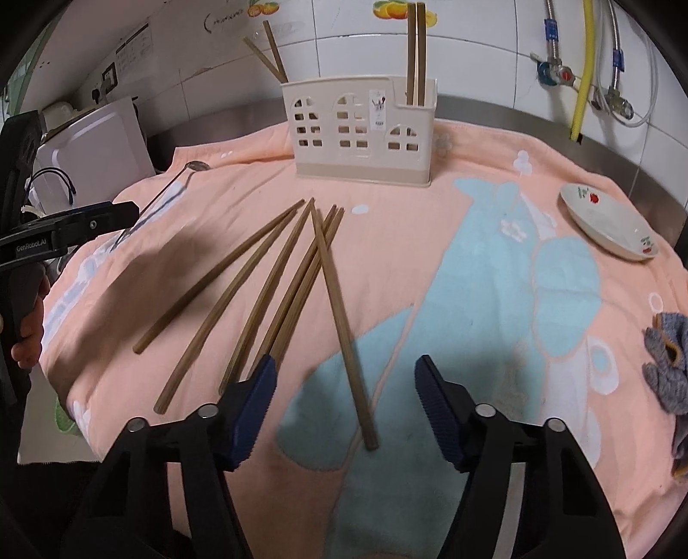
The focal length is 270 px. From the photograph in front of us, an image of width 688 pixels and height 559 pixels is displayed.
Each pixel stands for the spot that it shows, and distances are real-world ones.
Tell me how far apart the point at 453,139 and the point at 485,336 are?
0.335 meters

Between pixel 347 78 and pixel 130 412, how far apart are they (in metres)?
0.376

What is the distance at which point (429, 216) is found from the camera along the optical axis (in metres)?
0.261

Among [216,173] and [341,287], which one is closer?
[341,287]

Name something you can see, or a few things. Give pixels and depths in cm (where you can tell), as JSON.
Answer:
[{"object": "beige utensil holder", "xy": [361, 129], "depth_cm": 27.4}, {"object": "small dish", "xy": [611, 224]}, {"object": "peach towel", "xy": [430, 241], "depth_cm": 23.1}]

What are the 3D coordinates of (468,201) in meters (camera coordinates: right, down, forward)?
(0.151, -0.110, 0.282)

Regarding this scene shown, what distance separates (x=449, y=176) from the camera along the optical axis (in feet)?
1.092

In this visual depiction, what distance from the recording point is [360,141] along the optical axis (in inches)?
11.27

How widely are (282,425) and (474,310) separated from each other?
5.83 inches

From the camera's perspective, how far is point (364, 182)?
0.324 meters

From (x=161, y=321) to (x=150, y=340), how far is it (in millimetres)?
19

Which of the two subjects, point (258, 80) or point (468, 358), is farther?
point (258, 80)

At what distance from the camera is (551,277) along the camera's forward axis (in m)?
0.188

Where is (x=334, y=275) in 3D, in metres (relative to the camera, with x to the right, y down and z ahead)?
(-0.007, -0.014, 0.206)

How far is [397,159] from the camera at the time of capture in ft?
0.956

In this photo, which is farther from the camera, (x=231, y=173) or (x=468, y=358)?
(x=231, y=173)

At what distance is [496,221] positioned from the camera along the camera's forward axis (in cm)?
25.2

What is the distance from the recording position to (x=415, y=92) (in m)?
0.219
